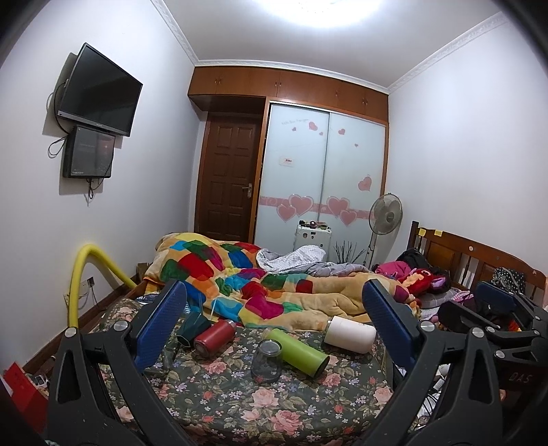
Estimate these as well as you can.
Checking: how far is the white bottle at (349, 333) from my camera right now?
464 mm.
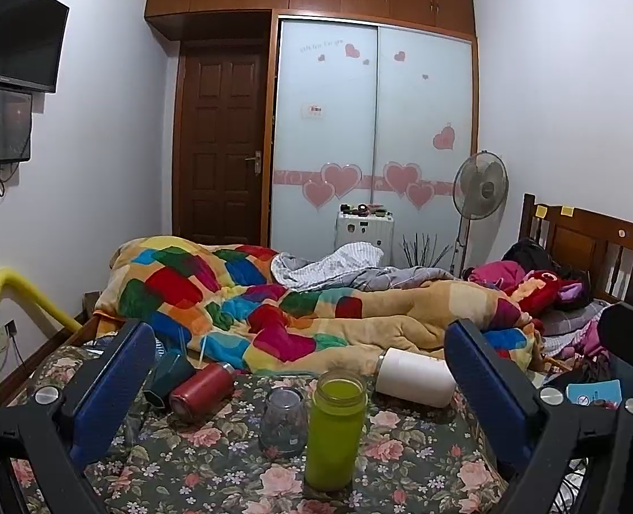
Checking: how far is pixel (370, 338) from my camera right now?
920 mm.
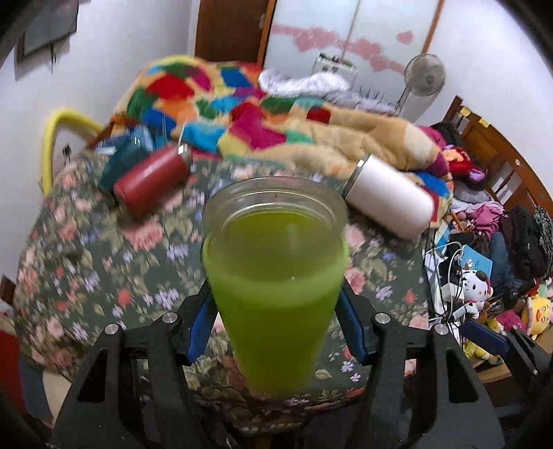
Checking: how far is the floral cushion at (104, 263) from my camera right now?
209 mm.
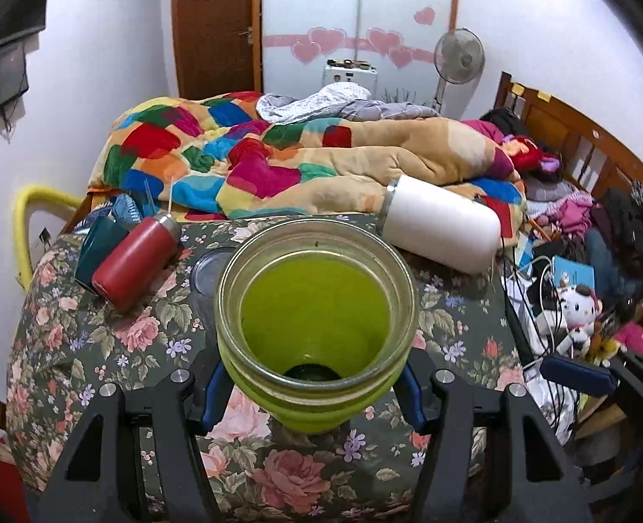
Checking: how far is the red bottle at (135, 262) from my camera right now?
231 mm.
